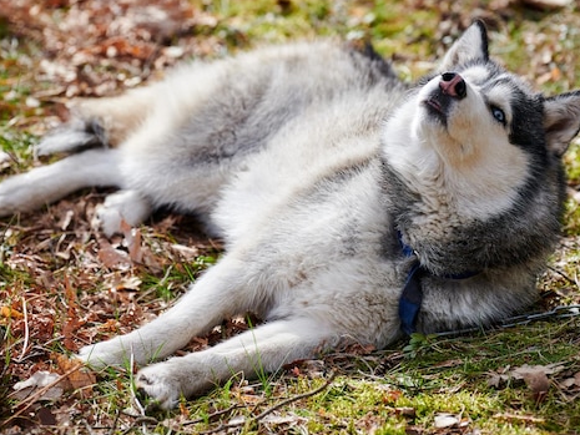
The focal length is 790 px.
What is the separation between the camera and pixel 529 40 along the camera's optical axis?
684cm

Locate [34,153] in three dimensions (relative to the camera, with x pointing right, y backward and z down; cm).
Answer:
(-180, -554, -45)

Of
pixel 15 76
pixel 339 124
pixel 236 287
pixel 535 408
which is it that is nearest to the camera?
pixel 535 408

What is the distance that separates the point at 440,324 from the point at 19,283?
2.26 metres

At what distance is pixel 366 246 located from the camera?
157 inches

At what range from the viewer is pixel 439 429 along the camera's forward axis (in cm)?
328

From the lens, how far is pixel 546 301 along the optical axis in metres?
4.30

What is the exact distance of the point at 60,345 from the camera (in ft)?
12.5

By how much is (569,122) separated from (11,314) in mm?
2980

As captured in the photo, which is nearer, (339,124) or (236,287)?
(236,287)

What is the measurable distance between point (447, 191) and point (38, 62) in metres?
4.29

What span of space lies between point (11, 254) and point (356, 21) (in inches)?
163

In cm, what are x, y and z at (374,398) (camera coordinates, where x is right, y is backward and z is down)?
(37, -344, 78)

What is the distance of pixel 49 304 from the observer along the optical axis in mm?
4175

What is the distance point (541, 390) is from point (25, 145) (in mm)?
3947

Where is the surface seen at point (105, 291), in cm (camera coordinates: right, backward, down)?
(-104, -445, 42)

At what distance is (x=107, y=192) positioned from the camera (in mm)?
5466

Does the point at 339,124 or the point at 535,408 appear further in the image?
the point at 339,124

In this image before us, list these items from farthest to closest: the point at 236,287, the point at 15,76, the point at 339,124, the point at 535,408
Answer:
the point at 15,76
the point at 339,124
the point at 236,287
the point at 535,408

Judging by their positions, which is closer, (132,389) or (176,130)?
(132,389)

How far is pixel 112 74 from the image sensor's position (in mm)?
6646

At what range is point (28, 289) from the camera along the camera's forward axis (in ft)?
14.2

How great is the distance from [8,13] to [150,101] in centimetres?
256
